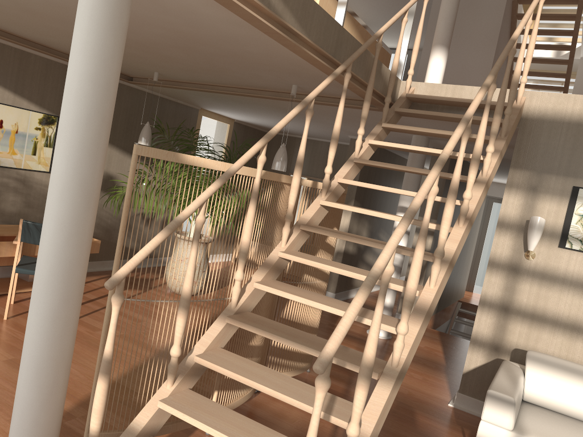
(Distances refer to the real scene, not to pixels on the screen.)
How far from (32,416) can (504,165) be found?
674 cm

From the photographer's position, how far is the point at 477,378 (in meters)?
4.23

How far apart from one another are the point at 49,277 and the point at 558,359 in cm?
336

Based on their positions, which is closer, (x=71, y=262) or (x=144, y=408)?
(x=71, y=262)

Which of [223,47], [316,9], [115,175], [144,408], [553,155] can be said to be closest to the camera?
[144,408]

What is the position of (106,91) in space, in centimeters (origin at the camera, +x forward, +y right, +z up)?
(205, -75, 52)

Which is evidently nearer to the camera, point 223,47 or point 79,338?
point 223,47

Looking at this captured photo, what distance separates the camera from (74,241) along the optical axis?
207 centimetres

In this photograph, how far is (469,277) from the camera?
10.9m

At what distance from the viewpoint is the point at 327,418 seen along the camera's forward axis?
7.03ft

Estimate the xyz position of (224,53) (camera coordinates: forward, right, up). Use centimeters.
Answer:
(393, -52, 128)

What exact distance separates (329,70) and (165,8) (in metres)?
1.13

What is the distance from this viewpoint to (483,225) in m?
10.8

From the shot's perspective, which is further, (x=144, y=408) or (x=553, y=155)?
(x=553, y=155)

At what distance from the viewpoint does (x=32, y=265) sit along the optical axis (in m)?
4.45

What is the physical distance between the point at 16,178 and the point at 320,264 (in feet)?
13.0

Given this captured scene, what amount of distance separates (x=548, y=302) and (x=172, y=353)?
305cm

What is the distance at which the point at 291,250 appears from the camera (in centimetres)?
315

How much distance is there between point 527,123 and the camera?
4099mm

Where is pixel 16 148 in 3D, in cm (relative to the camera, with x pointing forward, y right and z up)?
(522, -284, 72)

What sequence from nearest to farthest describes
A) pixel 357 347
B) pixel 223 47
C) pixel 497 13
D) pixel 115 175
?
1. pixel 223 47
2. pixel 357 347
3. pixel 115 175
4. pixel 497 13

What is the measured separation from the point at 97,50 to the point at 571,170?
11.6 ft

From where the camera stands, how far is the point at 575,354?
3890mm
